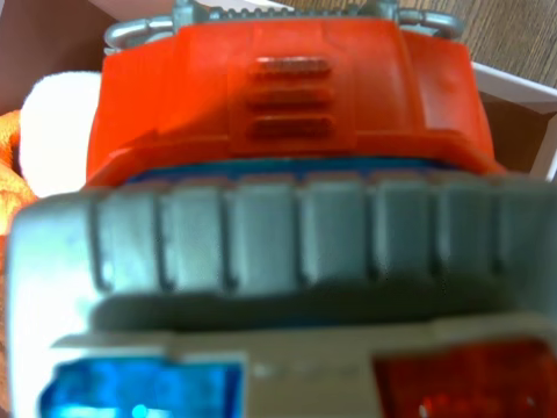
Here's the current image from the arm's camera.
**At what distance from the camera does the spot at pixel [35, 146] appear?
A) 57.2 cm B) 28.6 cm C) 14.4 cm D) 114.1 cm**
C) 14.4 cm

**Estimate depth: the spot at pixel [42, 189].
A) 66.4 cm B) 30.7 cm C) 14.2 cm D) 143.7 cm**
C) 14.2 cm

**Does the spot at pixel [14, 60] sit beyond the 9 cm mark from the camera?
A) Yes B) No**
A) Yes

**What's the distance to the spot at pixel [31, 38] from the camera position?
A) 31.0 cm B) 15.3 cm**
B) 15.3 cm

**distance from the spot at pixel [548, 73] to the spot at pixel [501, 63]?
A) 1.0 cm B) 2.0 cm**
B) 2.0 cm

